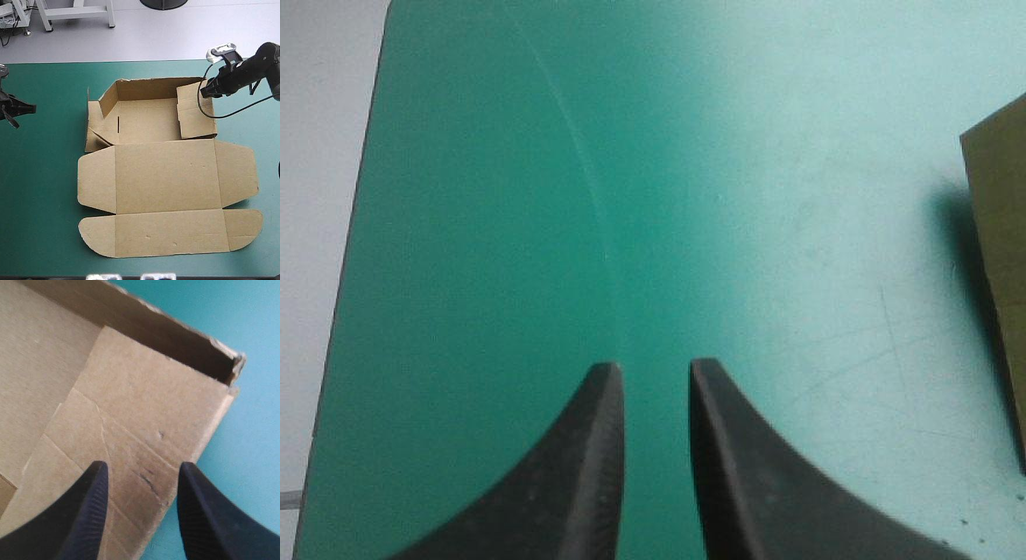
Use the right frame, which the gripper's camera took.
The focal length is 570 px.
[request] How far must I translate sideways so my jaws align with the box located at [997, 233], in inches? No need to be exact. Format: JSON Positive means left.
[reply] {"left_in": -7}
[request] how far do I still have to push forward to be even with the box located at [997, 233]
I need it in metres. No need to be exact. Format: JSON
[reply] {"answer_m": 0.18}
